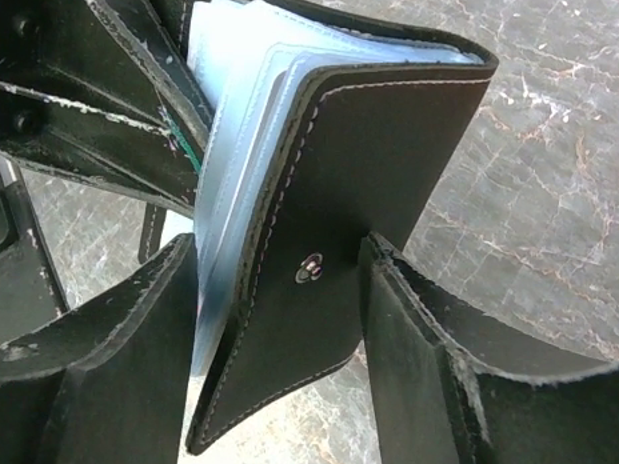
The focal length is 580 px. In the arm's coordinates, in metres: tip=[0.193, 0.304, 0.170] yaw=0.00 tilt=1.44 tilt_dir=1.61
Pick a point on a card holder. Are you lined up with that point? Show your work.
Card holder: pixel (379, 116)
Where the gripper would land if it went straight down: (277, 243)
Gap right in the image ≈ 0.032 m
Gap up in the image ≈ 0.008 m
Image right, in the arm's axes = (cos(yaw), sin(yaw)) = (cos(0.00), sin(0.00)) = (1.000, 0.000)
Image up, in the arm's axes = (-sin(yaw), cos(yaw)) = (0.000, 1.000)
Move = gap right × image right + gap up × image up = 0.032 × (1.000, 0.000) + 0.008 × (0.000, 1.000) = (0.032, 0.008) m
New position = tip + move = (0.193, 0.304) + (0.032, 0.008) = (0.225, 0.312) m
Length of the move = √(0.032² + 0.008²) = 0.033 m
Lined up (within 0.02 m)? 0.033 ≥ 0.02, so no
